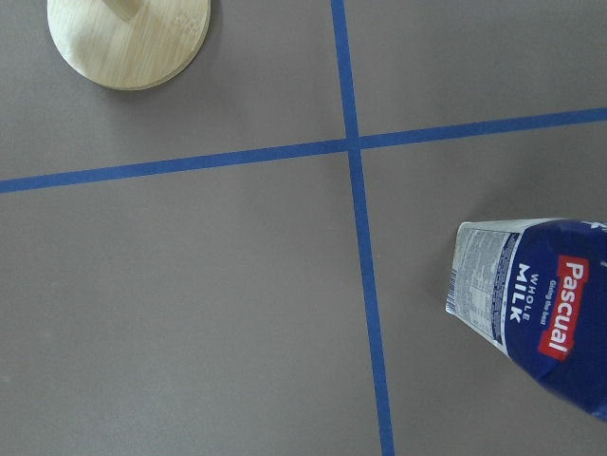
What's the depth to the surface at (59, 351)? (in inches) 14.1 in
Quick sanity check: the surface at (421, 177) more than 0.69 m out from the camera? no
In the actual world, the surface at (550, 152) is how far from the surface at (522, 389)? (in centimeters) 18.6 cm
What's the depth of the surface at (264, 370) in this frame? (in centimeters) 35.2 cm
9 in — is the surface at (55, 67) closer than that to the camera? no
